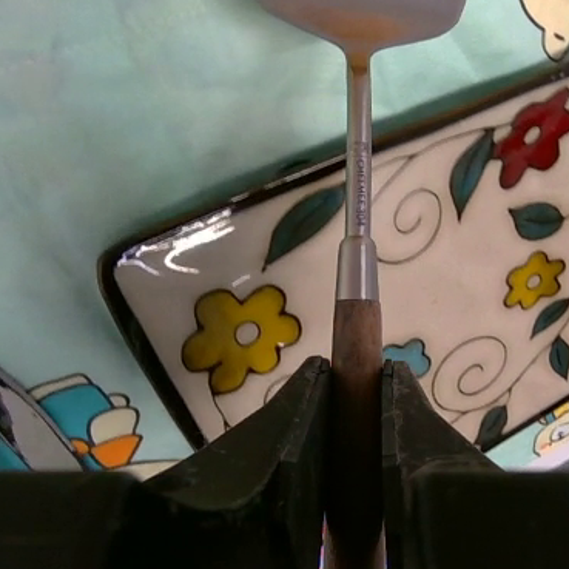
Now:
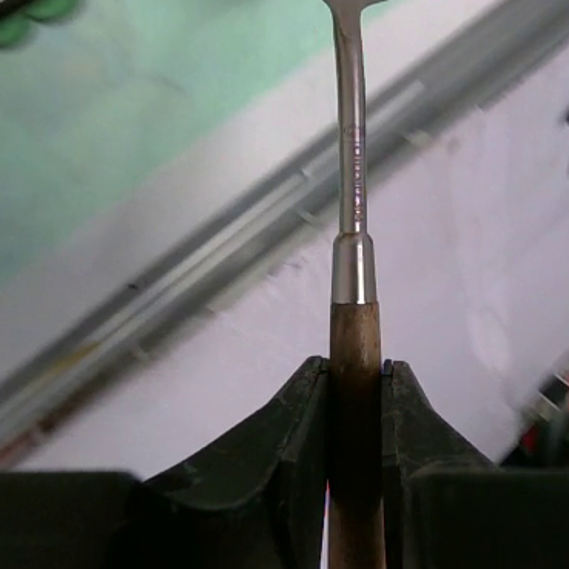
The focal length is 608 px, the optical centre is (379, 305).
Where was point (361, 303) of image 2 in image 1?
moved
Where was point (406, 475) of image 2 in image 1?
on the gripper
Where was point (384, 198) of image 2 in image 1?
hidden
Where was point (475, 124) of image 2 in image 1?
hidden
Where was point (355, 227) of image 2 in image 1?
moved
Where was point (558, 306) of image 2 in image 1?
out of view
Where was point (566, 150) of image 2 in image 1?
out of view
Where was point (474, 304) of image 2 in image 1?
out of view
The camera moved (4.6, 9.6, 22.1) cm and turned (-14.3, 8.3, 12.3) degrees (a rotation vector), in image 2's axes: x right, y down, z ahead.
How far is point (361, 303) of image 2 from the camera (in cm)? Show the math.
Same point in image 1: it moved, so can't triangulate
Estimated depth ≈ 13.1 cm
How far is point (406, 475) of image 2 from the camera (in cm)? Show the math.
Same point in image 1: it moves with the camera, so can't triangulate
Estimated depth ≈ 7.8 cm
